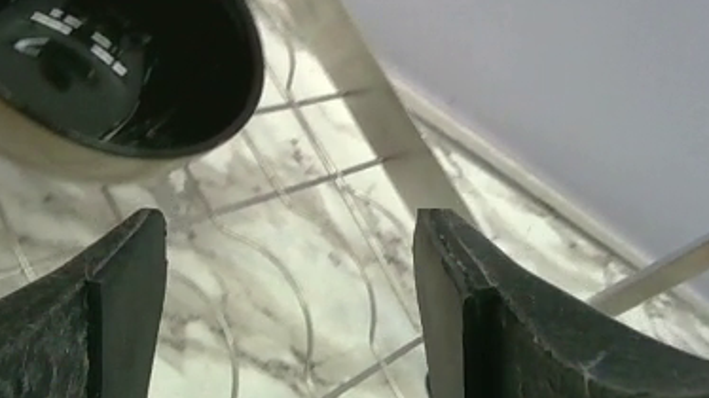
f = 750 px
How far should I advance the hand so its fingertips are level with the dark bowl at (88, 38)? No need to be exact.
Roughly 114 mm

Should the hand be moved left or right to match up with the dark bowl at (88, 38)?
Left

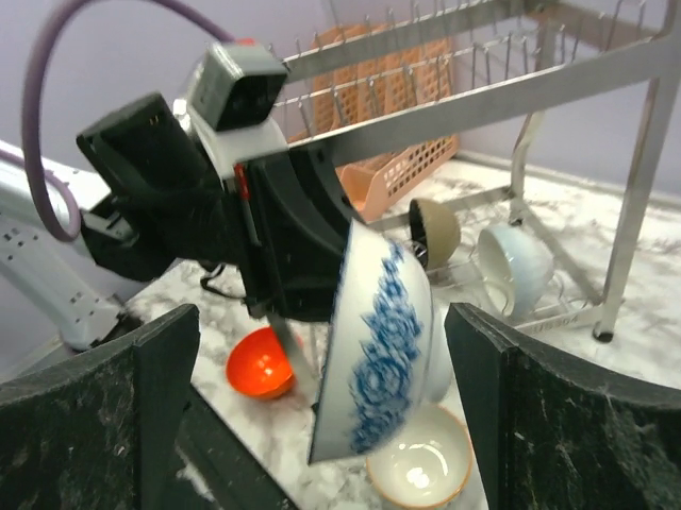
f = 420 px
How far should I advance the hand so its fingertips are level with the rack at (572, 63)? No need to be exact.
Roughly 223 mm

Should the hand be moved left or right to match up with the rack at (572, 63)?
Right

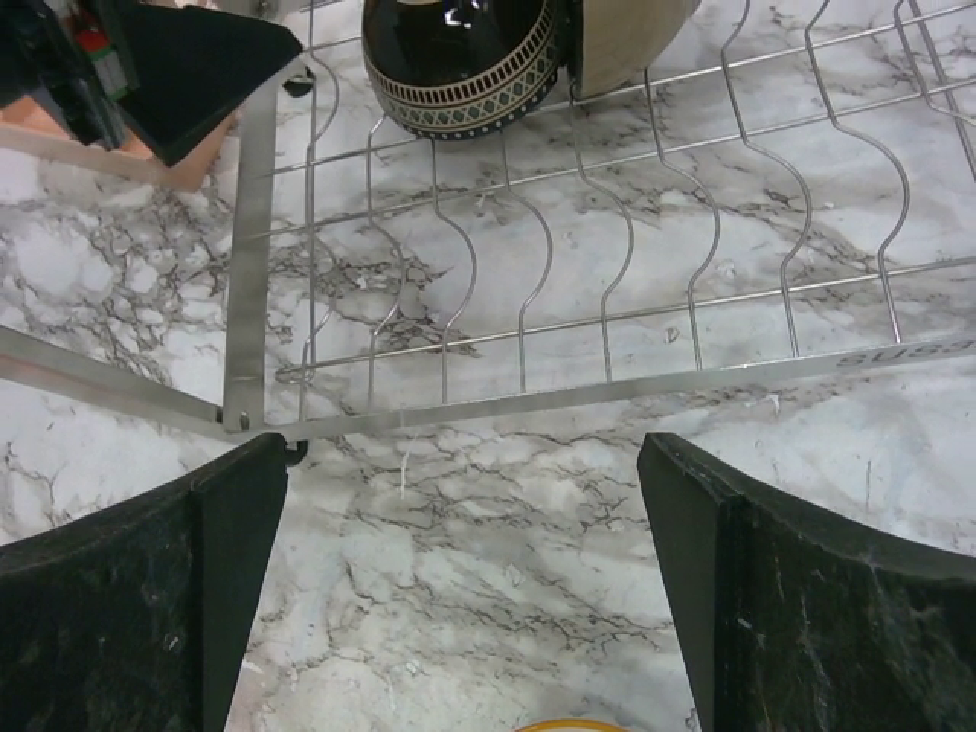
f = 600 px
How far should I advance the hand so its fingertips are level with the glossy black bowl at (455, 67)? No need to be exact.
Roughly 213 mm

